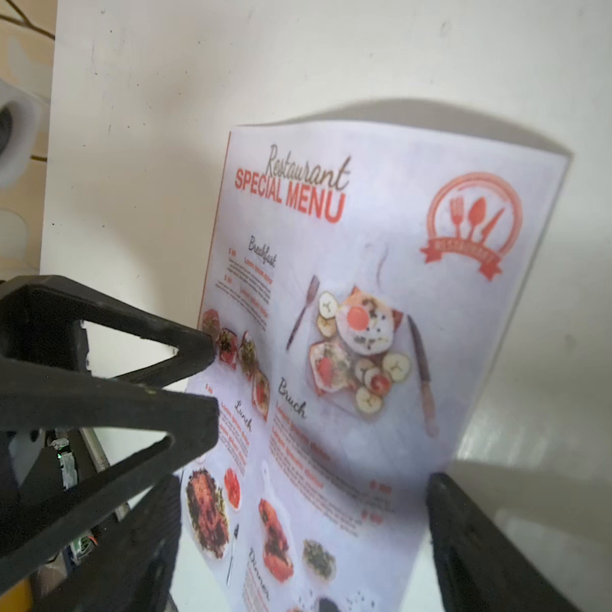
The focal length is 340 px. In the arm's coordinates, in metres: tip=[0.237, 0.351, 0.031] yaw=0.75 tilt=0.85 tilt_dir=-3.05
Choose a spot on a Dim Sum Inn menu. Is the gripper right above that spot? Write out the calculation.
Dim Sum Inn menu: at (380, 226)
Spot straight below the gripper: (360, 460)
Error right in the image ≈ 0.010 m
Error up in the image ≈ 0.073 m
Image right, in the arm's axes = (cos(yaw), sin(yaw)) = (cos(0.75), sin(0.75)) = (0.732, 0.682)
Image up, in the arm's axes = (-sin(yaw), cos(yaw)) = (-0.682, 0.732)
Move = error right · image right + error up · image up = 0.010 · (0.732, 0.682) + 0.073 · (-0.682, 0.732) = (-0.042, 0.060) m
New position = tip + move = (0.237, 0.351) + (-0.042, 0.060) = (0.195, 0.411) m
Distance to move = √((-0.042)² + 0.060²) = 0.073 m
Lined up (within 0.02 m)? 0.073 ≥ 0.02, so no
